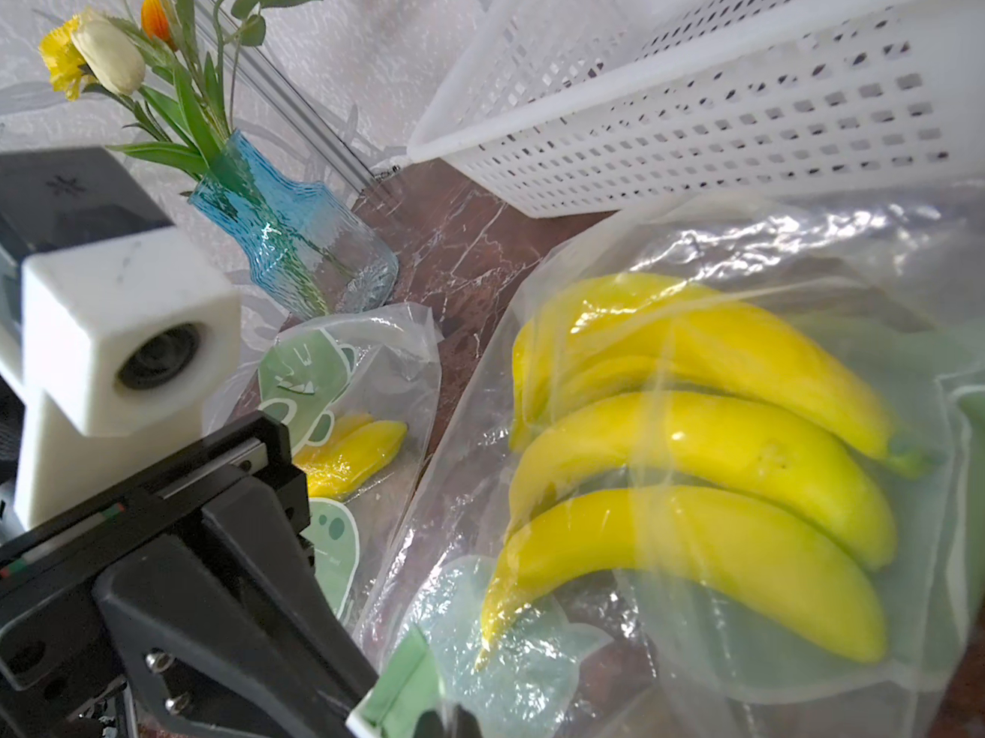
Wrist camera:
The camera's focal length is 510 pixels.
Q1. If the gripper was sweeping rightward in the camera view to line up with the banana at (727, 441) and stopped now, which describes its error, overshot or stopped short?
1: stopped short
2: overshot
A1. 1: stopped short

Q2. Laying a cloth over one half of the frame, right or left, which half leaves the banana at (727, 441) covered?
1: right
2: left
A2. 1: right

